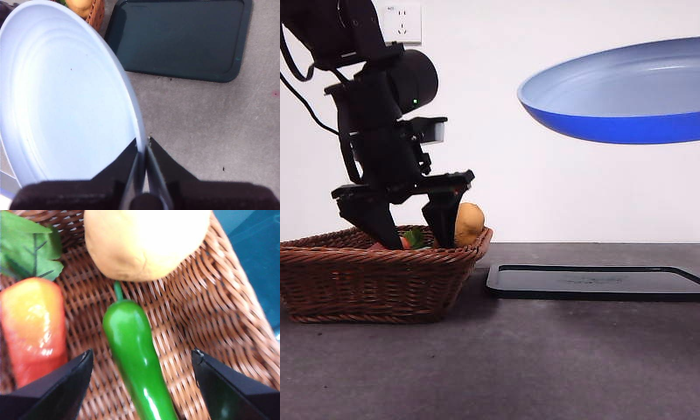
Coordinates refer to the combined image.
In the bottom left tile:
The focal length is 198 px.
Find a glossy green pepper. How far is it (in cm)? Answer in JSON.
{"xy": [133, 356], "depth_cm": 13.2}
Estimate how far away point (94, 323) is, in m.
0.169
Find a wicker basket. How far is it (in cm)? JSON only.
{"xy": [205, 319], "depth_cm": 14.8}
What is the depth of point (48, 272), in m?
0.137
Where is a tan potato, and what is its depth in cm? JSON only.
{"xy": [144, 241], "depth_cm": 10.7}
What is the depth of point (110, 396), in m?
0.163
